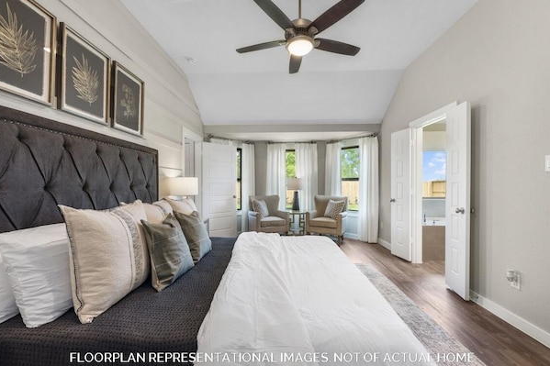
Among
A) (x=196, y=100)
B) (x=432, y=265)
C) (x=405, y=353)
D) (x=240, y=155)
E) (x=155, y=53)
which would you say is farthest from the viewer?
(x=240, y=155)

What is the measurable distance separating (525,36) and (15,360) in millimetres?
3605

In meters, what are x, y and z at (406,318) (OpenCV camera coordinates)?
(1.12, 1.16, 1.98)

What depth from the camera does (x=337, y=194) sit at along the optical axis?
525 cm

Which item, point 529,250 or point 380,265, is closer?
point 529,250

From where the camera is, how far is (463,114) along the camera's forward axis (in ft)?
7.70

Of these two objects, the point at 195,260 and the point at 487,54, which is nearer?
the point at 195,260

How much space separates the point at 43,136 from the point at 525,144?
11.1 ft

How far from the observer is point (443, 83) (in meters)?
2.78

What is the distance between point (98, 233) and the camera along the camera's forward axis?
1026mm

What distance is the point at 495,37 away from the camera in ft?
6.87

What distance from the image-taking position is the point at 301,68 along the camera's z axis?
3.47 meters

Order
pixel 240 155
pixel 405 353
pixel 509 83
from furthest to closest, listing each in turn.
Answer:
1. pixel 240 155
2. pixel 509 83
3. pixel 405 353

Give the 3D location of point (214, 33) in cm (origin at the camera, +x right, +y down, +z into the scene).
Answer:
(-69, -170, 258)

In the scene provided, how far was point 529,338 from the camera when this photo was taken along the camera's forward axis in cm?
175

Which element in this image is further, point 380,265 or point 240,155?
point 240,155

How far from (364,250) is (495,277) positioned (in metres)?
2.05

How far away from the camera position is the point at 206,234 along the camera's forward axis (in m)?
1.90

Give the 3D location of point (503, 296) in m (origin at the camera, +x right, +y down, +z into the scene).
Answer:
(1.98, 0.99, 2.02)

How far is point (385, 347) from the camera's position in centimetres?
81

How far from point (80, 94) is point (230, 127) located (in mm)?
3192

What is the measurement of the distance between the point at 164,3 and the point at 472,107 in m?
3.21

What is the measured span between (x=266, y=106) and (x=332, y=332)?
13.3 ft
